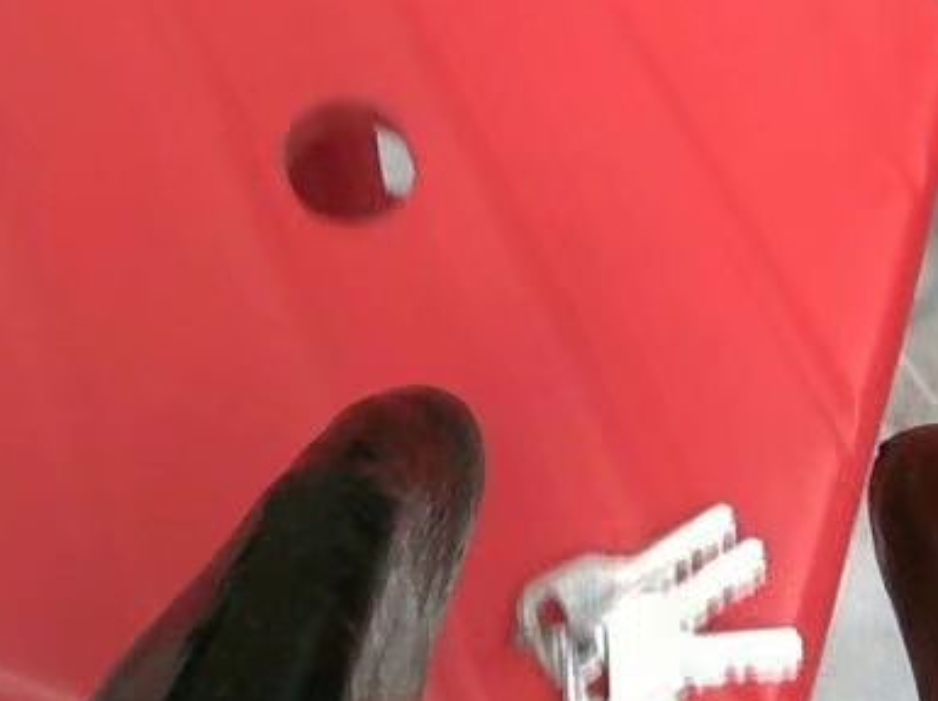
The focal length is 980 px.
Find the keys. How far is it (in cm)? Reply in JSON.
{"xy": [651, 619], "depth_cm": 18.9}
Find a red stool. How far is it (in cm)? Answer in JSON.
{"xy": [191, 378], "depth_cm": 21.0}
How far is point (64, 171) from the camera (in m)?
0.223
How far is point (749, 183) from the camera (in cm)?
24.5
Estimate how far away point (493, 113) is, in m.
0.243
